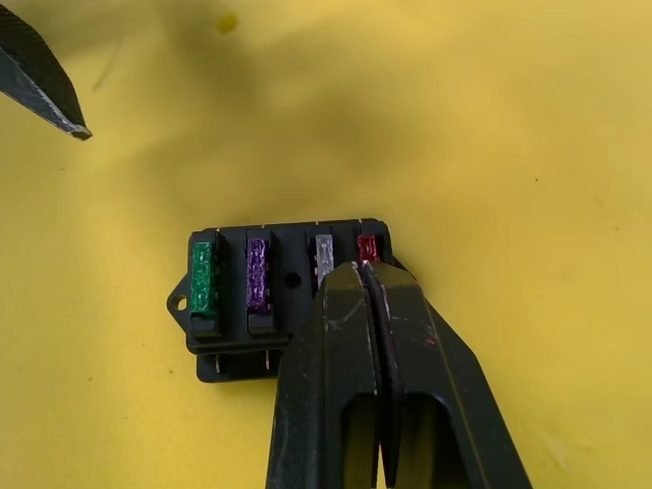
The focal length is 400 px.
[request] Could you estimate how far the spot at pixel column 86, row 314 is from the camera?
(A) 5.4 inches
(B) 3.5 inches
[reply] (A) 5.4 inches
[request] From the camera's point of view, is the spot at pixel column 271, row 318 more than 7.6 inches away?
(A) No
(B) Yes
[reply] (A) No
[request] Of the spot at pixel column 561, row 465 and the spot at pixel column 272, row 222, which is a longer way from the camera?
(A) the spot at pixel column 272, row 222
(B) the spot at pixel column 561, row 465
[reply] (A) the spot at pixel column 272, row 222
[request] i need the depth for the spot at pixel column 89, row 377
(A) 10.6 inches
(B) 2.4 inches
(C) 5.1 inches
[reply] (C) 5.1 inches
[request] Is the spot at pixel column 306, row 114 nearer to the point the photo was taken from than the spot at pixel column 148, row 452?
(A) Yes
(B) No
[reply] (B) No
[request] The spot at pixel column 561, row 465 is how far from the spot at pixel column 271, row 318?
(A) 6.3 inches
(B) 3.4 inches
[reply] (B) 3.4 inches
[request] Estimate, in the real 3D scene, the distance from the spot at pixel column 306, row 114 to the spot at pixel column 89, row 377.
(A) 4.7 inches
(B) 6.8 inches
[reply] (A) 4.7 inches
